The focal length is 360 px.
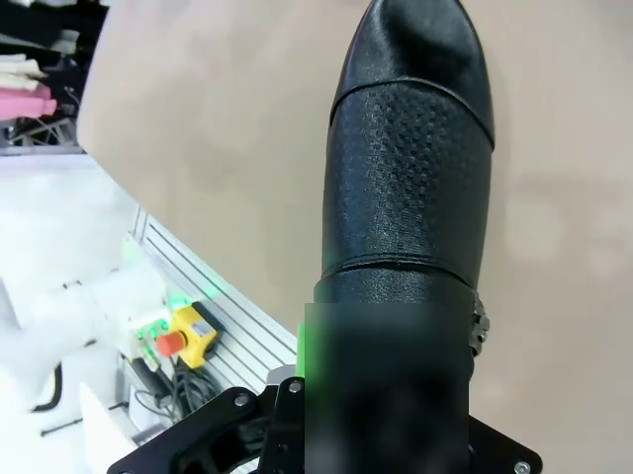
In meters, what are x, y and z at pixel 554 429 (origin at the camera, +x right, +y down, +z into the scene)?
(0.190, 0.149, 0.214)

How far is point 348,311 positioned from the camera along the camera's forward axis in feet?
0.367

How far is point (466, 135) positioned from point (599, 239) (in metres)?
0.151

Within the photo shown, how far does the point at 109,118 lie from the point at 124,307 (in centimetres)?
31.9

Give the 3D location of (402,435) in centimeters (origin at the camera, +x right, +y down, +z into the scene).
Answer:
(2.2, 5.0, 8.2)

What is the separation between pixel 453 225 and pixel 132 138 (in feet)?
1.473

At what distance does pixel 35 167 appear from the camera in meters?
1.239

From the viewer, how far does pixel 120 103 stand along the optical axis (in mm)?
439

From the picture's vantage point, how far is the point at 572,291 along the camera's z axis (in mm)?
202

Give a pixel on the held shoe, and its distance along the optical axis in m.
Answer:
[410, 168], 0.122 m

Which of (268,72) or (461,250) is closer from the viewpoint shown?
(461,250)

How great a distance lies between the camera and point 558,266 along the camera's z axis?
206 mm

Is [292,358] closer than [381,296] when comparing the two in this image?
No

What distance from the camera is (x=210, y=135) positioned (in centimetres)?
35.1

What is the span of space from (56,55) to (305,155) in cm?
140.6

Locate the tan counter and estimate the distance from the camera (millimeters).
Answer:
[228,128], 336 millimeters

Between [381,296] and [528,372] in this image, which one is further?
[528,372]

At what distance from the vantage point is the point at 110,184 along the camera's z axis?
153.5 cm

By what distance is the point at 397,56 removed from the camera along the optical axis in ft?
0.411
